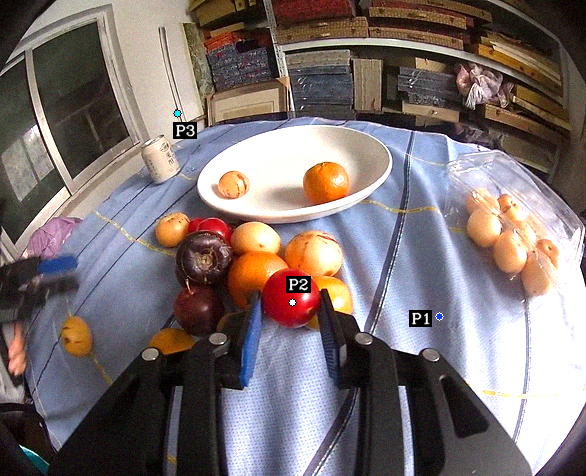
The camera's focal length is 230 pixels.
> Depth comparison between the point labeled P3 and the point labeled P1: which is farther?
The point labeled P3 is the more distant one.
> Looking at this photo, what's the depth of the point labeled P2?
Somewhere near 0.106 m.
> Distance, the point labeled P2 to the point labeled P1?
About 0.117 m, straight-line.
